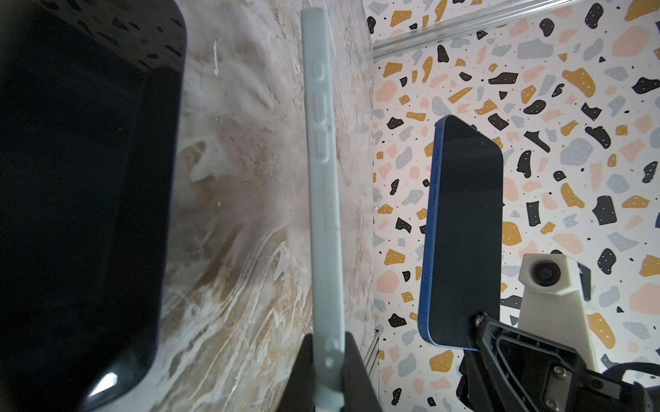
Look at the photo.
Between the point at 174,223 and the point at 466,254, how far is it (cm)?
Around 17.4 cm, point to point.
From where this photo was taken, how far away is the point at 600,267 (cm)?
Its depth is about 48.9 cm.
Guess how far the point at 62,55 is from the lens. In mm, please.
I'd say 68 mm.
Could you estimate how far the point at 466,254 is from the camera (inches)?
It's 6.2 in away.
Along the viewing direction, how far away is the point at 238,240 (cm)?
The camera is 14.4 cm from the point at 238,240.
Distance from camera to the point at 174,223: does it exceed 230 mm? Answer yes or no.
No.
